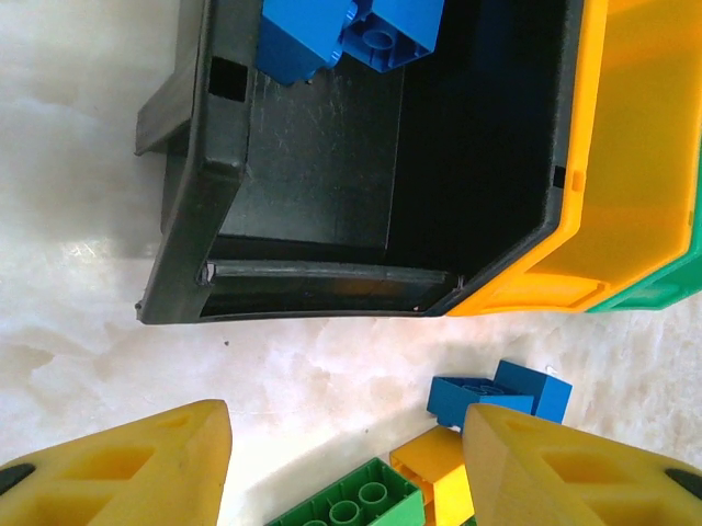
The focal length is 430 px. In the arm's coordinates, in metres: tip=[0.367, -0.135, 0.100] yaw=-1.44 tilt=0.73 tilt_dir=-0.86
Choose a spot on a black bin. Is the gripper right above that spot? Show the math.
Black bin: pixel (318, 163)
Where the gripper would land: (211, 342)
Error right in the picture: about 0.043 m
Error up in the picture: about 0.070 m
Picture right, in the arm's axes = (cos(yaw), sin(yaw)) = (cos(-1.44), sin(-1.44)) = (0.130, -0.991)
Picture up, in the arm's axes = (-sin(yaw), cos(yaw)) = (0.991, 0.130)
Move = error right * picture right + error up * picture up = 0.043 * (0.130, -0.991) + 0.070 * (0.991, 0.130) = (0.075, -0.034) m
Goal = tip + move = (0.367, -0.135) + (0.075, -0.034) = (0.442, -0.169) m
Length of the move = sqrt(0.075^2 + (-0.034)^2) = 0.082 m
Lined up (within 0.02 m)? 0.082 >= 0.02, so no
